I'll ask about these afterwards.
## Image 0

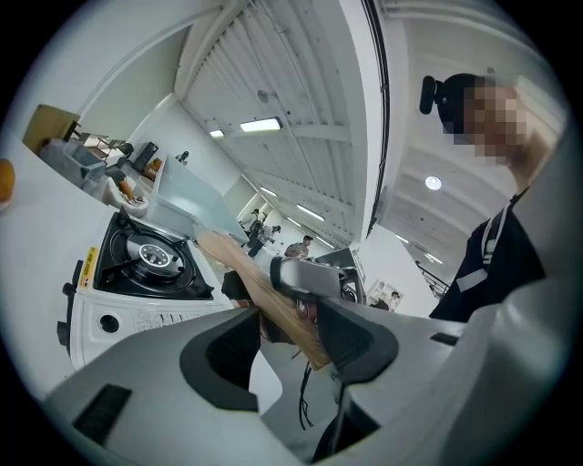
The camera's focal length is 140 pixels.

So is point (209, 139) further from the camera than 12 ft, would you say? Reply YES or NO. YES
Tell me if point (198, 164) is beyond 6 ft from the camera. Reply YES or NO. YES
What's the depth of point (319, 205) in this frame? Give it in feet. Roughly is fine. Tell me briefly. 14 ft.
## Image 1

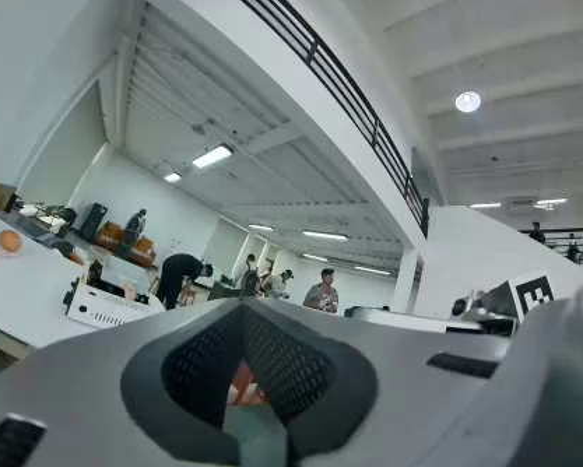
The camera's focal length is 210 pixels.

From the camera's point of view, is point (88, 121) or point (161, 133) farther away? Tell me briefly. Looks like point (161, 133).
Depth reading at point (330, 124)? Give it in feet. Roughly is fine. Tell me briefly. Maybe 6 ft.
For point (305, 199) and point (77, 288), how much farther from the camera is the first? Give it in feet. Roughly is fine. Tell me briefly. About 12 ft.
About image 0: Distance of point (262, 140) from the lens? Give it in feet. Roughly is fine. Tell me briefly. Looks like 10 ft.
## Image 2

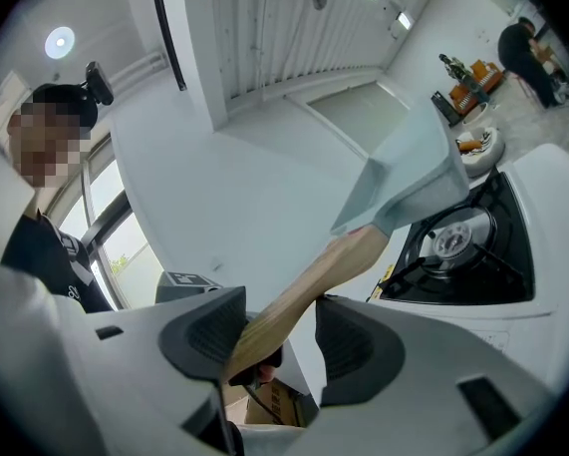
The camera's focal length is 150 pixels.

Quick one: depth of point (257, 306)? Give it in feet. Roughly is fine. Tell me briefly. 4 ft, roughly.
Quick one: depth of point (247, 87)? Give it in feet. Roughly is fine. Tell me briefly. About 5 ft.
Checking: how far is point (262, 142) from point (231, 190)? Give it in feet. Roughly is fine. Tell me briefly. Estimated: 2 ft.
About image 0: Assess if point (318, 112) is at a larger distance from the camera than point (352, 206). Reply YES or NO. NO
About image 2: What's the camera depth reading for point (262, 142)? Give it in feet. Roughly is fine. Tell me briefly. About 5 ft from the camera.
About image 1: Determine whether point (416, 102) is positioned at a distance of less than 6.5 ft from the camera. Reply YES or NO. NO
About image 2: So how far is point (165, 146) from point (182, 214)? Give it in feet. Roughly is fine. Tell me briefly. Estimated: 3 ft.
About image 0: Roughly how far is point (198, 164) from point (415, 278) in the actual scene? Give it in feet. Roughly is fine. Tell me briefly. Looks like 31 ft.
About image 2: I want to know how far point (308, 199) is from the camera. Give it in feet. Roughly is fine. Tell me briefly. Its depth is about 5 ft.
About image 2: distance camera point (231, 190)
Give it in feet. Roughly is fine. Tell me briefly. Point (231, 190) sits about 4 ft away.
